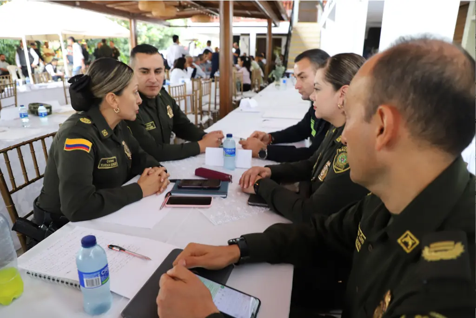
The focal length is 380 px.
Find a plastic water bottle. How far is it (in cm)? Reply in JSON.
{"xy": [93, 277], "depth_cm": 75.5}
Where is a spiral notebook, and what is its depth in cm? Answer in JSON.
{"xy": [118, 261], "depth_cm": 90.3}
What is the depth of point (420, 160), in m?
0.666
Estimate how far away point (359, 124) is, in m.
0.710
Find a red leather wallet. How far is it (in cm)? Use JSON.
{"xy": [213, 175], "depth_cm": 138.1}
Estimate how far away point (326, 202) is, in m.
1.087
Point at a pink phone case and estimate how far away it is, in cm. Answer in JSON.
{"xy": [187, 204], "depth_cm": 117.7}
